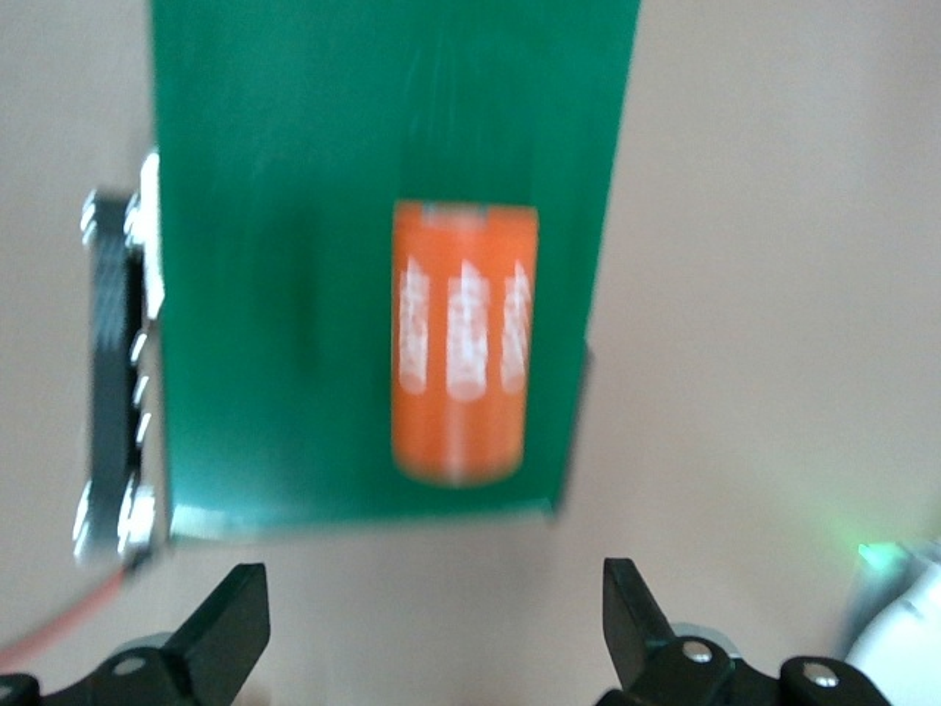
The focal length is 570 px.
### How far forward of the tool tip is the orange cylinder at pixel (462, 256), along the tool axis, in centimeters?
1.3 centimeters

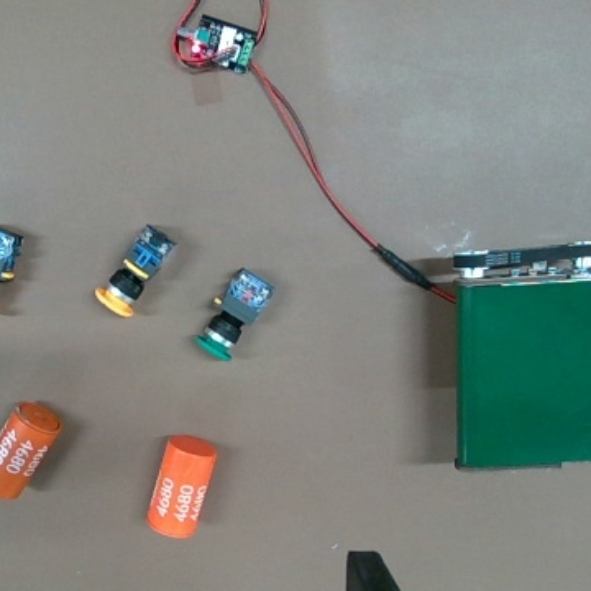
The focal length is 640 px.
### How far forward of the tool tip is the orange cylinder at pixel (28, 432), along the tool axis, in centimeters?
39.0 centimeters

